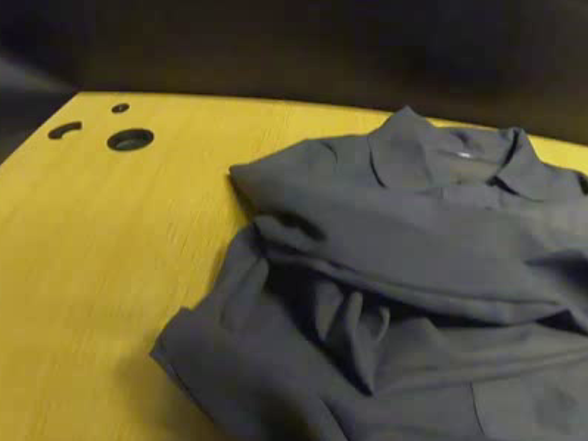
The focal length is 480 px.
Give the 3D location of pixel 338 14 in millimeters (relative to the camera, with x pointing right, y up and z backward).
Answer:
(41, 256, -469)

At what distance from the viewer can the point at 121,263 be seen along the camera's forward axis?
14.17 inches

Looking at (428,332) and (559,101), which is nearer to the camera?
(428,332)

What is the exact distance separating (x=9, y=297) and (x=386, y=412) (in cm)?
29.6

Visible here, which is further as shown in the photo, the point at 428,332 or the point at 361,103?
the point at 361,103

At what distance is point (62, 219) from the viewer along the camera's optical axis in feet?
1.321

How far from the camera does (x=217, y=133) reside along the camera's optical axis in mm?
536

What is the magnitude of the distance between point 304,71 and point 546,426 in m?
0.494

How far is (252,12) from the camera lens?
0.476m

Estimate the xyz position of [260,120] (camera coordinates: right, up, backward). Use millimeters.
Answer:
(-43, 140, -567)

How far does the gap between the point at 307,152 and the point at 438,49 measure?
21.1cm

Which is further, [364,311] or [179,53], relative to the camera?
[179,53]

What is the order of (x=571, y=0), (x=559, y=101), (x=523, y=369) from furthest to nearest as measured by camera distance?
1. (x=559, y=101)
2. (x=571, y=0)
3. (x=523, y=369)

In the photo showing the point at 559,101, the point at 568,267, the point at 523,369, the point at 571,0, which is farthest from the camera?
the point at 559,101

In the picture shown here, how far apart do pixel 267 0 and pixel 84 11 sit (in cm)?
21.6

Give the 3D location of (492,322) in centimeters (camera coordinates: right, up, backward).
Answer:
(13.2, -7.6, -28.8)

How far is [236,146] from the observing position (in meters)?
0.514

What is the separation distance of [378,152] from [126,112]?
32.7cm

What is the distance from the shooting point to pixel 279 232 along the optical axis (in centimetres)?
31.6

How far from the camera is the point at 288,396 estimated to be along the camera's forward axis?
16.3 cm

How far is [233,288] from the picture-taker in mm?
312

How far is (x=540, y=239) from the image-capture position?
355 mm

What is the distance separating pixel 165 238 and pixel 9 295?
0.144m
